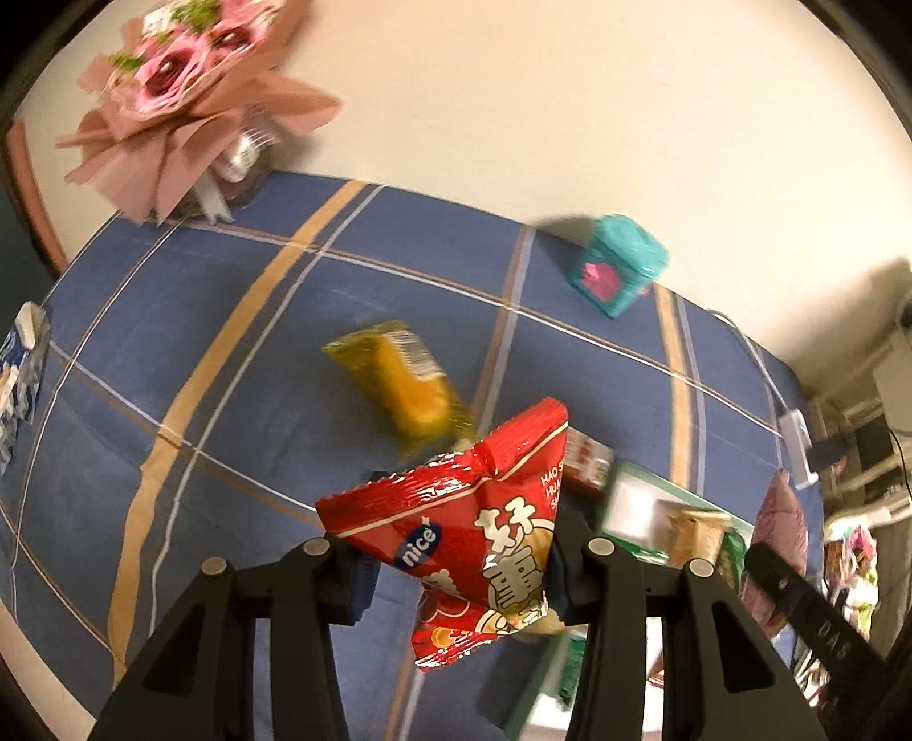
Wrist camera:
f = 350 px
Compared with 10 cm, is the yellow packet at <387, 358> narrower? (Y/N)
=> Y
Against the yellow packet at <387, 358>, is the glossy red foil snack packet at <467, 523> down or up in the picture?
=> down
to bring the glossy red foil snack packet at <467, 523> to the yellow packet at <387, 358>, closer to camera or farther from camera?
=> farther
